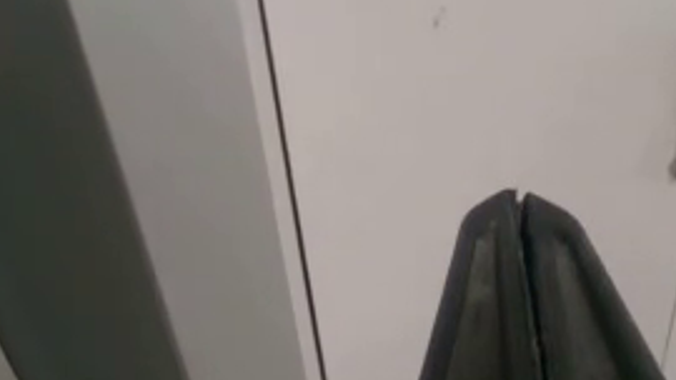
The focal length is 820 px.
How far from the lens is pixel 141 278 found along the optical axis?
783 mm

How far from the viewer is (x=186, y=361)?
0.904 meters

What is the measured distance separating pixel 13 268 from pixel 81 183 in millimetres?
147

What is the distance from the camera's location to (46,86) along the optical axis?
60.6cm

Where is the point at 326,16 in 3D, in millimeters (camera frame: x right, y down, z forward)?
(-4, -79, 394)

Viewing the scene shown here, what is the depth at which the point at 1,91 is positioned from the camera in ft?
1.753

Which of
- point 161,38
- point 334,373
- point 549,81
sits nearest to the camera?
point 549,81

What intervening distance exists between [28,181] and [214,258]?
0.287m

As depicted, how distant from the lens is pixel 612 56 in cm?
41.4

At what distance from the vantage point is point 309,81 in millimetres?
412

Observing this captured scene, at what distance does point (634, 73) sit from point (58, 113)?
1.330 feet

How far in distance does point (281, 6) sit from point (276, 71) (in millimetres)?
32

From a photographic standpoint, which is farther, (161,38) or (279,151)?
(161,38)

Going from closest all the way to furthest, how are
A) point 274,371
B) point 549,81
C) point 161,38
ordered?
point 549,81, point 161,38, point 274,371

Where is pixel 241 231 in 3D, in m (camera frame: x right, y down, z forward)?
(-0.088, 0.040, 0.804)

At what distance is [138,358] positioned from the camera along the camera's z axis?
749mm

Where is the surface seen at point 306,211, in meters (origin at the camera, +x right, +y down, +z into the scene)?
(-0.015, 0.012, 0.457)

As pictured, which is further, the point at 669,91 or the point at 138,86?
the point at 138,86

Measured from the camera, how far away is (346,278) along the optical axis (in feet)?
1.598

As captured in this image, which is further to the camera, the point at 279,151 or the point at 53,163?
the point at 53,163

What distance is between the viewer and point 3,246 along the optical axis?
51.3 centimetres

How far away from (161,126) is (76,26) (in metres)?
0.103

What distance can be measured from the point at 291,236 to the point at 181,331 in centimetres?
44.8
